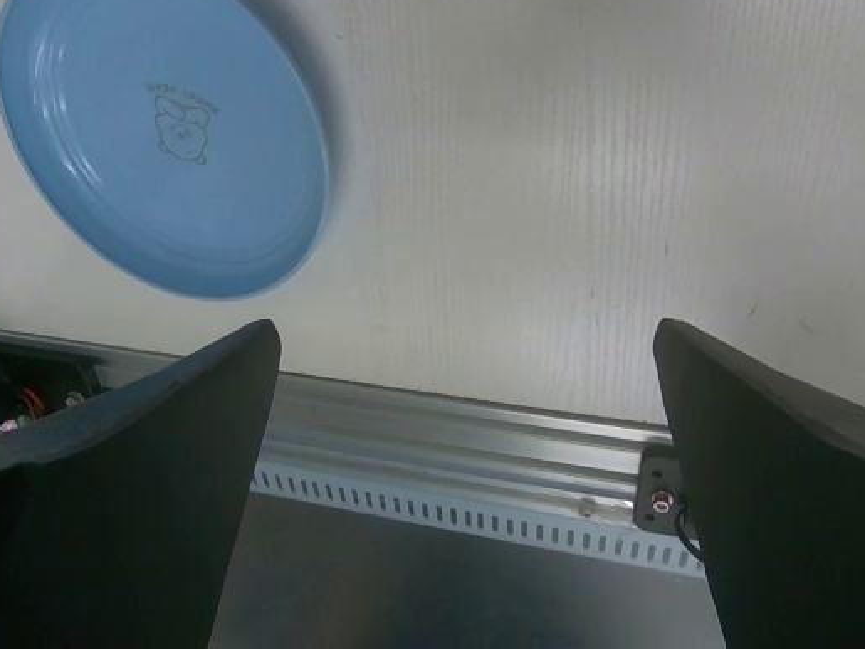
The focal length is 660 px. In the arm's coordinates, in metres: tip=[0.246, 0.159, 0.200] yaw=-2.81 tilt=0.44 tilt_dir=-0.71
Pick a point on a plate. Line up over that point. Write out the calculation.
Plate: pixel (162, 120)
Going straight down, the gripper lands at: (556, 102)
Gap right in the image ~ -0.219 m
Gap up in the image ~ -0.022 m
Image right, in the arm's axes = (cos(yaw), sin(yaw)) = (cos(-2.81), sin(-2.81)) = (-0.946, -0.326)
Image up, in the arm's axes = (-sin(yaw), cos(yaw)) = (0.326, -0.946)
Move = gap right * image right + gap up * image up = -0.219 * (-0.946, -0.326) + (-0.022) * (0.326, -0.946) = (0.200, 0.092) m
Goal = tip + move = (0.246, 0.159) + (0.200, 0.092) = (0.446, 0.251) m
Length of the move = sqrt(0.200**2 + 0.092**2) = 0.220 m
Lined up before moving (within 0.02 m)? 0.220 >= 0.02, so no
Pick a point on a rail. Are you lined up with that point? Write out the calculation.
Rail: pixel (464, 439)
Going straight down, the gripper lands at: (556, 102)
Gap right in the image ~ -0.047 m
Gap up in the image ~ -0.231 m
Image right, in the arm's axes = (cos(yaw), sin(yaw)) = (cos(-2.81), sin(-2.81)) = (-0.946, -0.326)
Image up, in the arm's axes = (-sin(yaw), cos(yaw)) = (0.326, -0.946)
Move = gap right * image right + gap up * image up = -0.047 * (-0.946, -0.326) + (-0.231) * (0.326, -0.946) = (-0.031, 0.234) m
Goal = tip + move = (0.246, 0.159) + (-0.031, 0.234) = (0.215, 0.393) m
Length of the move = sqrt((-0.031)**2 + 0.234**2) = 0.236 m
Lined up (within 0.02 m)? 0.236 >= 0.02, so no
